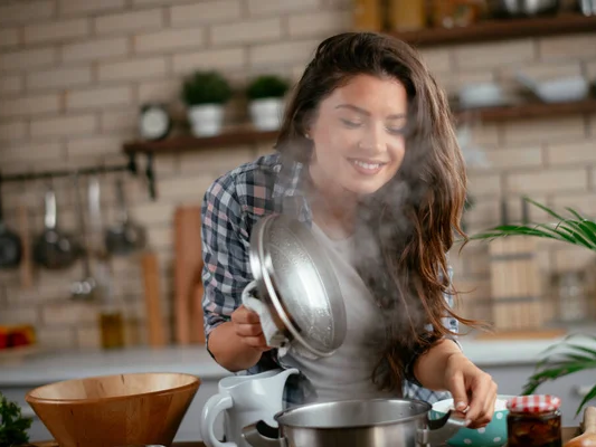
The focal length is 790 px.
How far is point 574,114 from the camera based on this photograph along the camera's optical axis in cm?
281

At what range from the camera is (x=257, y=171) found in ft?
4.83

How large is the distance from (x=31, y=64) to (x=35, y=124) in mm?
249

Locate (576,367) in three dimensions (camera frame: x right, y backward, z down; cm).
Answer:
(46, -131, 24)

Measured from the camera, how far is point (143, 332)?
311 cm

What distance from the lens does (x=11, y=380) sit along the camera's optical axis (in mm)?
2604

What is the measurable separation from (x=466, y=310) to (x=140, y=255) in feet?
4.19

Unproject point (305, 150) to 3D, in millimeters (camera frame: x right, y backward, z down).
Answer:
(15, -1487, -138)

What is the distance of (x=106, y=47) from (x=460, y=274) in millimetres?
1658

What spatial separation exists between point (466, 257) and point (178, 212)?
1103 millimetres

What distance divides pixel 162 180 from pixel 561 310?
5.17 feet

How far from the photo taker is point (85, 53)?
3.21 m

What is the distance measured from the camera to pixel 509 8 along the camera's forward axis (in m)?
2.71

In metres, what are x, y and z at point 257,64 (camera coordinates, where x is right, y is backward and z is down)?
(-0.15, -3.04, -0.61)

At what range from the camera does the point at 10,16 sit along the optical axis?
129 inches

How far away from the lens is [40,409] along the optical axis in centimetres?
114

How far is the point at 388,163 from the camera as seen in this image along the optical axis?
1314mm

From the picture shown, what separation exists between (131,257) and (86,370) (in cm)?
66
